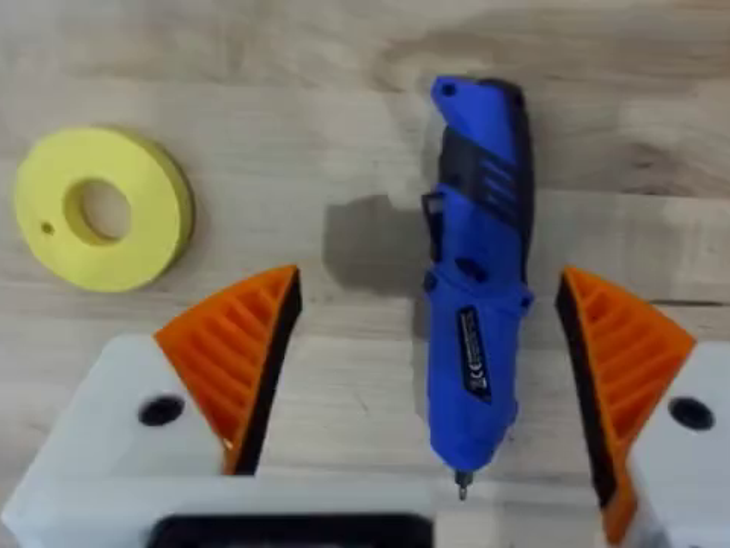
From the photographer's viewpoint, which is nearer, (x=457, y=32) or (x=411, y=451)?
(x=457, y=32)

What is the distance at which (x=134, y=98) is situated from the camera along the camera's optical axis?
305 mm

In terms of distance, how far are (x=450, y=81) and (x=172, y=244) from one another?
16.7cm

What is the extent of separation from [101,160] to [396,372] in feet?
0.637

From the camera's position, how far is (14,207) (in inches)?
12.88

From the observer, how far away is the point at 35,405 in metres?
0.357

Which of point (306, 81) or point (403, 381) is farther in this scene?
point (403, 381)

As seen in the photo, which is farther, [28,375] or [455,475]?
[28,375]

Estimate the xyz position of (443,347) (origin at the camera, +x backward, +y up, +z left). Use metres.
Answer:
(-0.278, -0.037, -0.040)

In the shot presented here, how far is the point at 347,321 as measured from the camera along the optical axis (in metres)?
0.321

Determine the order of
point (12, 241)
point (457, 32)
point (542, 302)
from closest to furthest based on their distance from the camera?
1. point (457, 32)
2. point (542, 302)
3. point (12, 241)

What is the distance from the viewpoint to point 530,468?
329 millimetres

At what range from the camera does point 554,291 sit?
0.302 meters

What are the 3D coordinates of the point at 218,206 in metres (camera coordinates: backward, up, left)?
(-0.313, 0.037, 0.080)

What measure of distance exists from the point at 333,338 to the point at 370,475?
0.090m

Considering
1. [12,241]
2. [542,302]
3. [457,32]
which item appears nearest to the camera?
[457,32]

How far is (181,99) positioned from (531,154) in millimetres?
184

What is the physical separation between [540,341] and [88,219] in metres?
0.261

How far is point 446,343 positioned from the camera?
0.277 m

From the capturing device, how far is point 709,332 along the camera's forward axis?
297 mm

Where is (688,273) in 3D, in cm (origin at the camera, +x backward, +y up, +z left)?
(-29.1, 0.0, -17.7)

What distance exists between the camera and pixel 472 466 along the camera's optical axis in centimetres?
29.2

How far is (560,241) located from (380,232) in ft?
0.322
